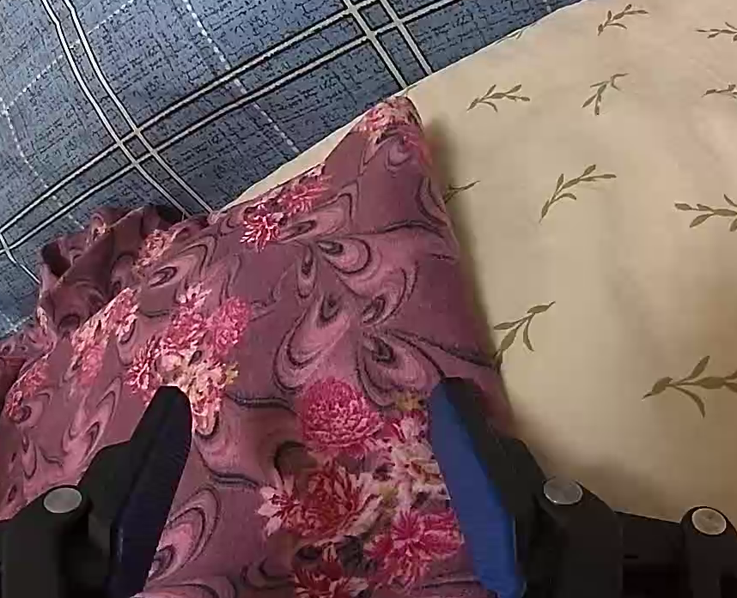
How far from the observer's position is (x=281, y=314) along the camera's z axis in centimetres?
15.9

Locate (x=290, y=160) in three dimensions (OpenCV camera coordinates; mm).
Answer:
(-39, -71, 266)

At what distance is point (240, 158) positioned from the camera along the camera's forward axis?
0.882ft

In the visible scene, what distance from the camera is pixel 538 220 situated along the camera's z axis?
14.2cm

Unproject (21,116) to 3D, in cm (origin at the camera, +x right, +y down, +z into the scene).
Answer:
(-21.4, -11.2, 26.8)

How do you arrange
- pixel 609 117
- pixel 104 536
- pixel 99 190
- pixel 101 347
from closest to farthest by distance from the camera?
pixel 104 536 → pixel 609 117 → pixel 101 347 → pixel 99 190

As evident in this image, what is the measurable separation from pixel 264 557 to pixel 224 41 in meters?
0.230

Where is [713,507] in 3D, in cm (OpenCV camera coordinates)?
(6.5, 4.0, 7.9)

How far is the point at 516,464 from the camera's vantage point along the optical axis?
88 mm

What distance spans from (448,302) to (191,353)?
8.7 cm

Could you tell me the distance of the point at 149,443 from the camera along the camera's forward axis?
91mm

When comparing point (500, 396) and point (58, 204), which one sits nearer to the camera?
point (500, 396)

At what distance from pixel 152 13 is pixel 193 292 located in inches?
6.20

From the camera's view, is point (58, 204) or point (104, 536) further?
point (58, 204)

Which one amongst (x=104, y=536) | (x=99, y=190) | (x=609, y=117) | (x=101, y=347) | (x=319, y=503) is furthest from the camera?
(x=99, y=190)

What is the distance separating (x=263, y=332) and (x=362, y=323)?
35 mm

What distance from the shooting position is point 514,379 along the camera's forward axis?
0.384 feet

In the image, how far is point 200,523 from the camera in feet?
0.410

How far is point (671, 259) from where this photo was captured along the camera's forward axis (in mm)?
110

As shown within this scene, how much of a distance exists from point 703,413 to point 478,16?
19.9 cm

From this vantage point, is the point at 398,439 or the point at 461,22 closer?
the point at 398,439

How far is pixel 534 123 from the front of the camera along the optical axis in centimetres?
16.9

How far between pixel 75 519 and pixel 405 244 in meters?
0.110
